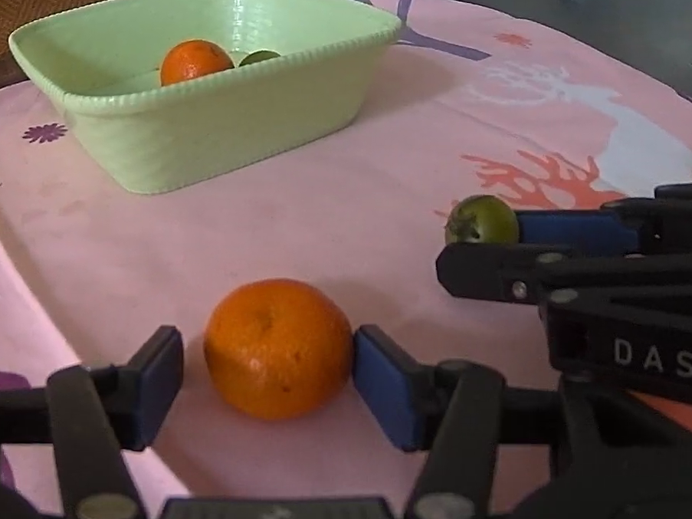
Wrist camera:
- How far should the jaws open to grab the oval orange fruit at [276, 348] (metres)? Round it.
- approximately 0.04 metres
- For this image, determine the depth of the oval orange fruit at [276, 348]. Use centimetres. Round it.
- approximately 13 centimetres
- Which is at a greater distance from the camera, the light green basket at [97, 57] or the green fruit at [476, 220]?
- the light green basket
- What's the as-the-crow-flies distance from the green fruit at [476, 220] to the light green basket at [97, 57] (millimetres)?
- approximately 256 millimetres
